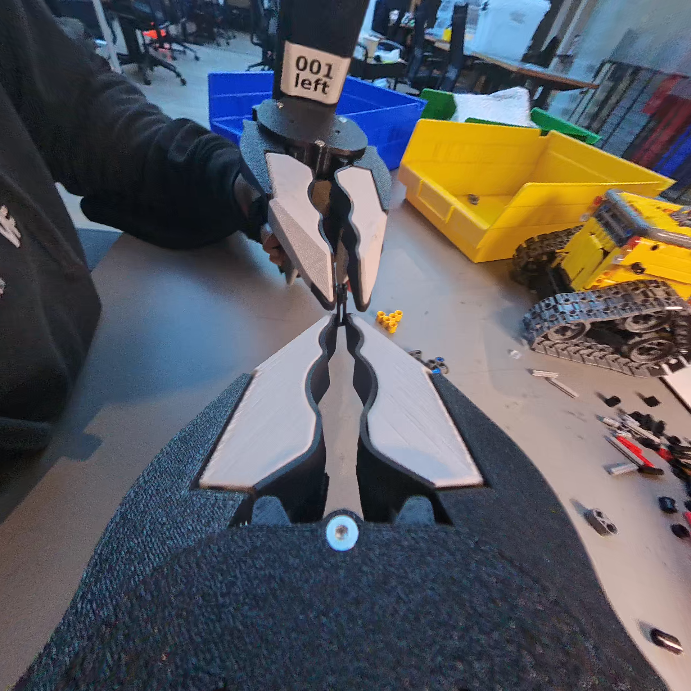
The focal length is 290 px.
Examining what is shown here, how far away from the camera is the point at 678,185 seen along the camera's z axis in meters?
3.277

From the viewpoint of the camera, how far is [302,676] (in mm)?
37

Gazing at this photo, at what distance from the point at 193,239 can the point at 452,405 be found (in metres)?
0.318

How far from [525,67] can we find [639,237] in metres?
3.369

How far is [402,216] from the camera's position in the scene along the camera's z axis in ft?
1.422

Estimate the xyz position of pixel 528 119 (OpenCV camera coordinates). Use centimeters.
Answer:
(34.9, -43.0, 55.3)

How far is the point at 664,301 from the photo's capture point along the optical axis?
0.226 metres

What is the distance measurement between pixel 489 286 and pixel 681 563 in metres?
0.266

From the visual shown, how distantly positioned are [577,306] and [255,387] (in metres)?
0.291

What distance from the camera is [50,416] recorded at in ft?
0.572

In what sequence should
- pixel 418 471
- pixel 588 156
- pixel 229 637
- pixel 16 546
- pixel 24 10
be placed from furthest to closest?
pixel 588 156, pixel 24 10, pixel 16 546, pixel 418 471, pixel 229 637

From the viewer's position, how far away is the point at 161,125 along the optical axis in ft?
0.861

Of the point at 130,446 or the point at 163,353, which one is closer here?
the point at 130,446

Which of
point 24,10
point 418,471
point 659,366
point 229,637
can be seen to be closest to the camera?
point 229,637

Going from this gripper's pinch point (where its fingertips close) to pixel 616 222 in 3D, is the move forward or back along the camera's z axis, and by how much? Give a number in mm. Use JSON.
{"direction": "forward", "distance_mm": 99}

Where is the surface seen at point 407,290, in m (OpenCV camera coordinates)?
(0.068, -0.060, 0.317)

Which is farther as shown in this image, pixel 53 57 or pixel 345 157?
pixel 53 57

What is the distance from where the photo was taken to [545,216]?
341 mm

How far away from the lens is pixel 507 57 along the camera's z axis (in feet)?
9.840

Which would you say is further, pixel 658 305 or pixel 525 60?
pixel 525 60

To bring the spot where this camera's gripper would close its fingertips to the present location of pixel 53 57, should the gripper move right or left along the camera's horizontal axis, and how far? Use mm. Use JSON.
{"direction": "left", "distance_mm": 227}

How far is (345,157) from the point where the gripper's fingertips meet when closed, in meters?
0.113

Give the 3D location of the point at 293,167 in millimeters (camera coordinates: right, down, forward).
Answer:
(-30, -102, 166)

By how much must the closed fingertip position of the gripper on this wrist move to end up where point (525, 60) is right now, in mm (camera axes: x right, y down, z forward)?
(2636, -4145, 4081)

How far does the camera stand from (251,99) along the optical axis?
453 mm

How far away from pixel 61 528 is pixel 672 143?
5.561 m

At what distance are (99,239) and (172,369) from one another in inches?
7.93
